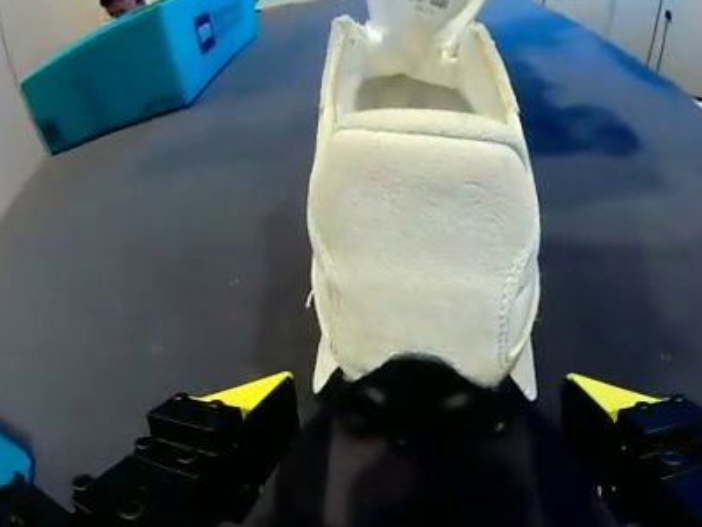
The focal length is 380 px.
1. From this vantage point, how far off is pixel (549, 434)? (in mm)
~125 millimetres
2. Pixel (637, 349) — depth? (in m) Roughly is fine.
~0.14 metres
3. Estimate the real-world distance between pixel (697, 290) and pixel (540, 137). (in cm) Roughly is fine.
~17 centimetres
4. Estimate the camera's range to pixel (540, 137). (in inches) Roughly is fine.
~10 inches
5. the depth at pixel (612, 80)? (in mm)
~327 millimetres
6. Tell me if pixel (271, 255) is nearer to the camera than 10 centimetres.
no
